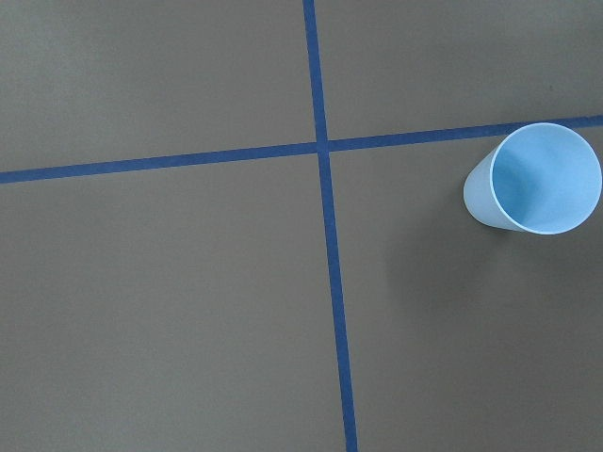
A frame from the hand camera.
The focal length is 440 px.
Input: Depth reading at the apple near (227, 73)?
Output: I can't find the apple in this picture.
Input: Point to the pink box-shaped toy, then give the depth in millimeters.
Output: This image doesn't seem to have a pink box-shaped toy in it.
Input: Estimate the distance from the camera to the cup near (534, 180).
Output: 361 mm
